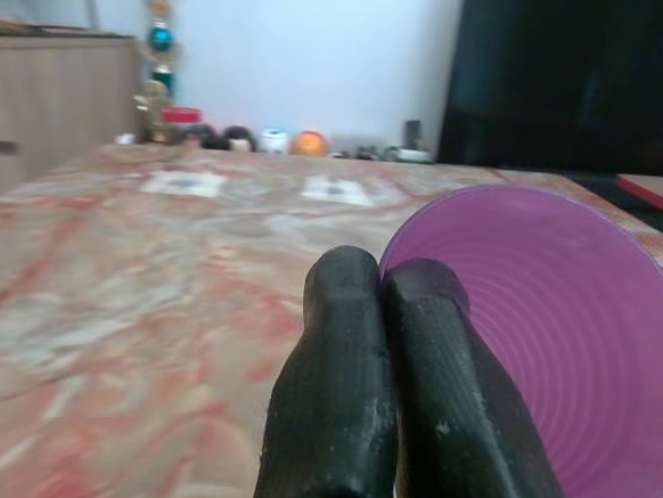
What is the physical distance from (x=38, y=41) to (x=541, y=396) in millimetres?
1049

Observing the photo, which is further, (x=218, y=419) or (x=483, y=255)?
(x=218, y=419)

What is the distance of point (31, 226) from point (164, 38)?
3.112ft

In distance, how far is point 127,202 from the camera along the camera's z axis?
593 millimetres

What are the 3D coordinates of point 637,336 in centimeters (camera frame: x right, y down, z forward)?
(7.5, 2.2, 10.9)

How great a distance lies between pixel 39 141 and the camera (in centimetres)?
88.5

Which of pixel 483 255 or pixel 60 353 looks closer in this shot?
pixel 483 255

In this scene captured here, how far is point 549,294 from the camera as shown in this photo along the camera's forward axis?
128mm

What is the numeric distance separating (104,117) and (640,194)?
116.8cm

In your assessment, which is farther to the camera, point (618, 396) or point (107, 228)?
point (107, 228)

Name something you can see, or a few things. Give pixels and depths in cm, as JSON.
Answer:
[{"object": "cup", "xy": [561, 344], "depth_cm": 12.7}]

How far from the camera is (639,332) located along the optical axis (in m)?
0.109

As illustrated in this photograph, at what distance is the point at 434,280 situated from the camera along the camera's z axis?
0.289ft

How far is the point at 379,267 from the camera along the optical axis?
106 mm

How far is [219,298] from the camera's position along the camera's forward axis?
39.7 cm

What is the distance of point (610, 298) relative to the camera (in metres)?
0.115

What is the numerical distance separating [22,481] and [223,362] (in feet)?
0.409

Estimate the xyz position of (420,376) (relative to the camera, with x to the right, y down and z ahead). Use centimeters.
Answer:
(1.3, 1.8, 6.5)
